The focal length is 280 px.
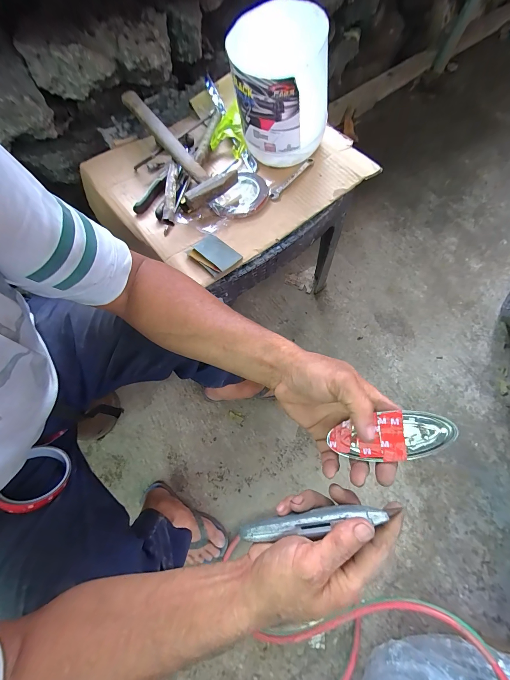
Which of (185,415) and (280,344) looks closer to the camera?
(280,344)

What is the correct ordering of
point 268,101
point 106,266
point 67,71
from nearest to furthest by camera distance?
point 106,266, point 268,101, point 67,71

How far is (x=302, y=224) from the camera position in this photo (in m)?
0.483

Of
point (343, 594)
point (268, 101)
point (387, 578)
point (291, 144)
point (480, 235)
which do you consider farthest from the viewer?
point (480, 235)

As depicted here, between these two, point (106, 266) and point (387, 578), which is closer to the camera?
point (106, 266)

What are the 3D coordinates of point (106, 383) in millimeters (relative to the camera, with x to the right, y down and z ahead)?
(-244, 72, 456)

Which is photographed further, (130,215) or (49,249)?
(130,215)

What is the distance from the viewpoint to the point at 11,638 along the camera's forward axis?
24.1 centimetres

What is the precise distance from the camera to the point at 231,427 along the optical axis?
2.649 feet

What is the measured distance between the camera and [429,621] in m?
0.666

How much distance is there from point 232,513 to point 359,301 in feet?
2.441

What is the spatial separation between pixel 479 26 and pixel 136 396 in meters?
2.249

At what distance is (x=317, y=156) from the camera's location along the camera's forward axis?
52.1 centimetres

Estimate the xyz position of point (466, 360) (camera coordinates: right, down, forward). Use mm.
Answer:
(665, 65, 874)

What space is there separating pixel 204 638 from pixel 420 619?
76.5 centimetres

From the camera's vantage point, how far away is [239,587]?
0.234 metres

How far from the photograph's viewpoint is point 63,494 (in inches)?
15.69

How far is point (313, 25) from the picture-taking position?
420 millimetres

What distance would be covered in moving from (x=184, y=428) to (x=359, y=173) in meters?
0.746

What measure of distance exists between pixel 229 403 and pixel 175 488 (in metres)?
0.267

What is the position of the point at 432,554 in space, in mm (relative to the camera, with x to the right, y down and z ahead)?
(456, 550, 715)

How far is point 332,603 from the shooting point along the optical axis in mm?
213

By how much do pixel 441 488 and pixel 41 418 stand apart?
3.062 feet
